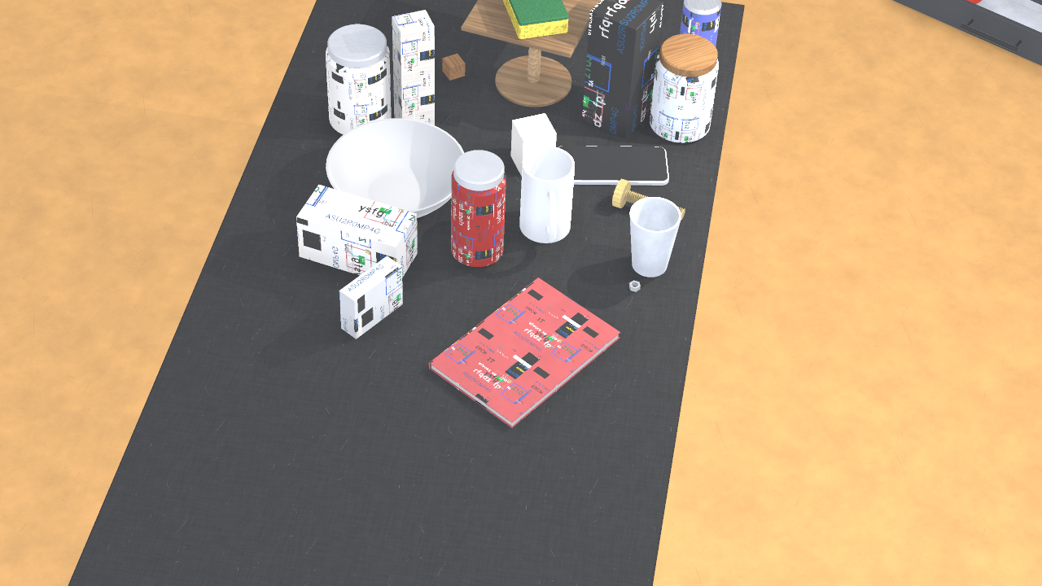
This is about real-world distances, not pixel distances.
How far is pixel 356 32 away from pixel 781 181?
1374 mm

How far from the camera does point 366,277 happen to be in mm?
2267

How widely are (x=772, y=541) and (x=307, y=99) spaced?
1081mm

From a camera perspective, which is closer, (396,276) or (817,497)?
(396,276)

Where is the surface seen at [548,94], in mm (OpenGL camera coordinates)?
(39, 283, -2616)

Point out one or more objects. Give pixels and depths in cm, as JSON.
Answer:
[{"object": "jar", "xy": [478, 208], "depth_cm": 230.1}, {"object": "mug", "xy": [546, 194], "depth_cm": 235.5}]

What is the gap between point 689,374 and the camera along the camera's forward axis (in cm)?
327.9

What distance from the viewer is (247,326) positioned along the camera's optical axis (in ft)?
7.545

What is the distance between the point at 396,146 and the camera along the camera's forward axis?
250.8 cm

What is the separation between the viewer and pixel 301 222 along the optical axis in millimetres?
2338

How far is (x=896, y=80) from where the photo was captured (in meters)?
3.866

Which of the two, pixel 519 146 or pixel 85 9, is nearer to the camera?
pixel 519 146

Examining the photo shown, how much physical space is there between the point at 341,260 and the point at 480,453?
35.0cm

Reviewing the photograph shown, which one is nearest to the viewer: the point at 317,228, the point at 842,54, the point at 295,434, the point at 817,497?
the point at 295,434

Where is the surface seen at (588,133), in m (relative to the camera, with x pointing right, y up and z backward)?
(0.094, 0.224, -2.573)

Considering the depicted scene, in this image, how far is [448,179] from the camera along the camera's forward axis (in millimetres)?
2468

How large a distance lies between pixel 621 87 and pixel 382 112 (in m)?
0.330

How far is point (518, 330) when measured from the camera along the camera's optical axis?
2.295 meters
